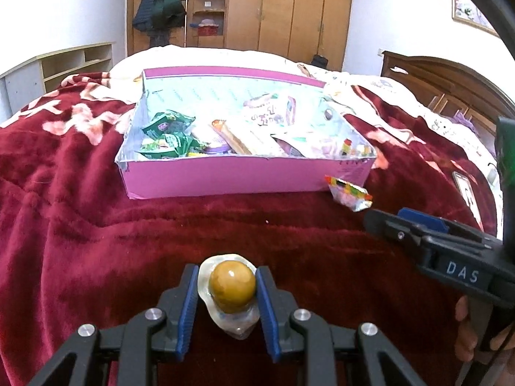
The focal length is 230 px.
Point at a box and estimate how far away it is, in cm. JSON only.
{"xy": [212, 92], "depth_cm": 28.9}
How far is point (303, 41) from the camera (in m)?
2.071
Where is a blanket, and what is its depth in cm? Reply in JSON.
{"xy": [53, 248], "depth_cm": 13.8}
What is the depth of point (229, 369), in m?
0.105
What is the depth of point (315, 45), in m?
2.100
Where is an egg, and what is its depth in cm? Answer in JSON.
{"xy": [233, 284], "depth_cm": 10.6}
